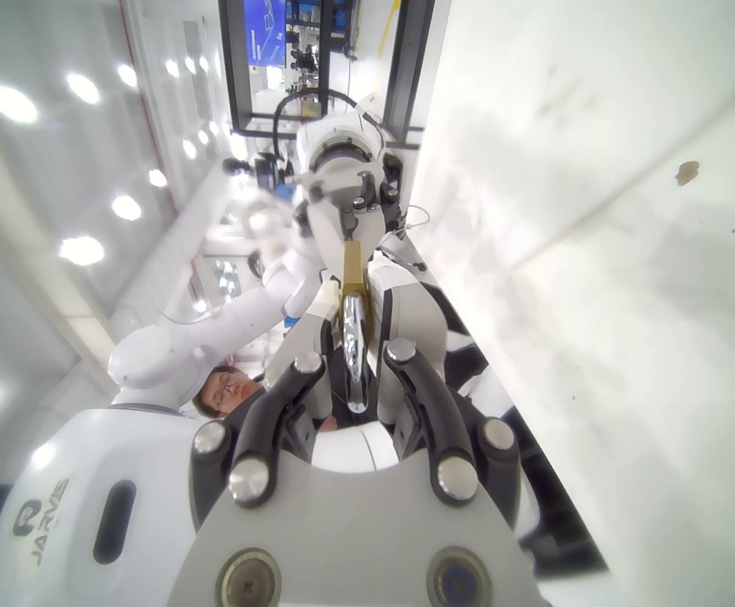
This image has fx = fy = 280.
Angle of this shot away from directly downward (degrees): 78
